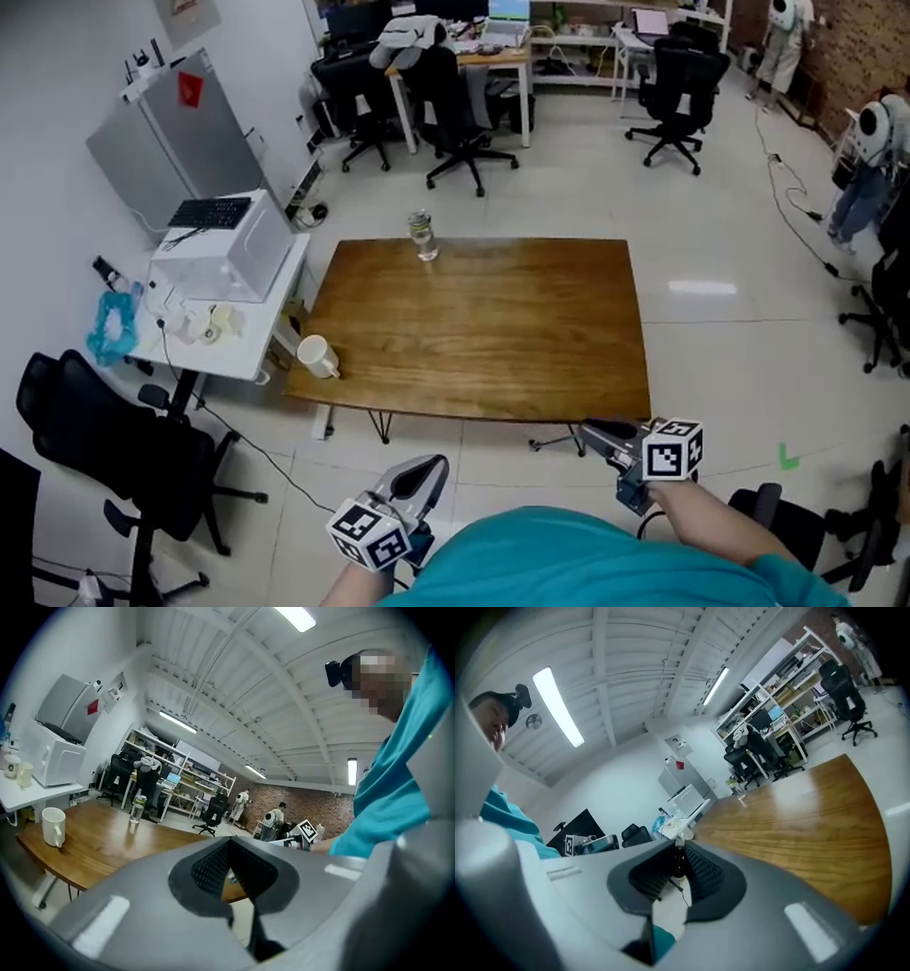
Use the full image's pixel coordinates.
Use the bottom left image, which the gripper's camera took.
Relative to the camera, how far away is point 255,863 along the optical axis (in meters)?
0.07

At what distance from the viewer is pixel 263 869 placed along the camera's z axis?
66 millimetres

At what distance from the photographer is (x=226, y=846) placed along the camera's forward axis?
0.10 meters

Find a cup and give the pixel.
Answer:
[53, 826]

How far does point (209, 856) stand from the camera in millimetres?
73

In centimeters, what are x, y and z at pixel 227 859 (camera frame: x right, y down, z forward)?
(-0.2, 7.4, 9.6)

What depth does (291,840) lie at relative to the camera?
30.9 centimetres

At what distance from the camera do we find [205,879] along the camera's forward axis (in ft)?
0.21

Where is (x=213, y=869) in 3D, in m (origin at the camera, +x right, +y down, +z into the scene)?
(-0.013, 0.069, 0.076)

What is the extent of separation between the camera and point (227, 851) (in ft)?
0.32

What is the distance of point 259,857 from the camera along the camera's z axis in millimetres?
69

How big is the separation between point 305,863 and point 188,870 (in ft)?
0.24
